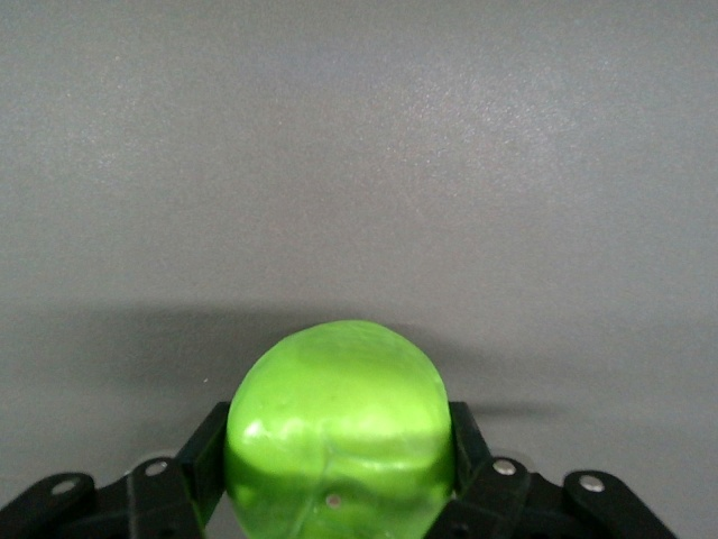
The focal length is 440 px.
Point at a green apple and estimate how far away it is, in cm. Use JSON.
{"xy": [340, 448], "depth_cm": 11.5}
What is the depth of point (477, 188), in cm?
17.9
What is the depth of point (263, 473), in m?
0.118
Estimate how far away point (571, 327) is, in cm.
18.3
